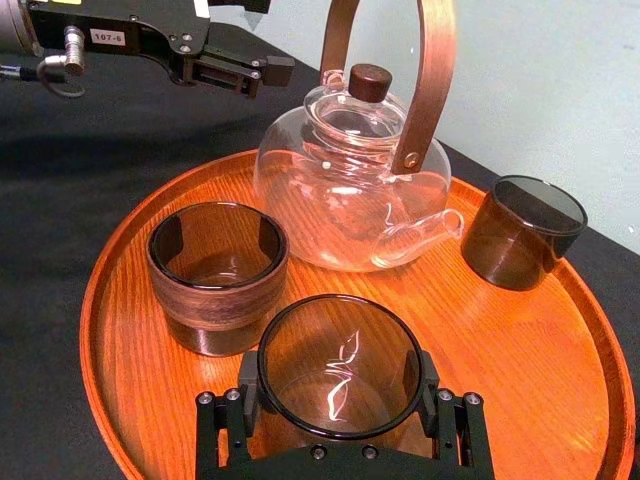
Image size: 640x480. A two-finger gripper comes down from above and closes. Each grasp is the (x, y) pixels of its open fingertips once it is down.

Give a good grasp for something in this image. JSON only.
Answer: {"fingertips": [[464, 208], [580, 262]]}

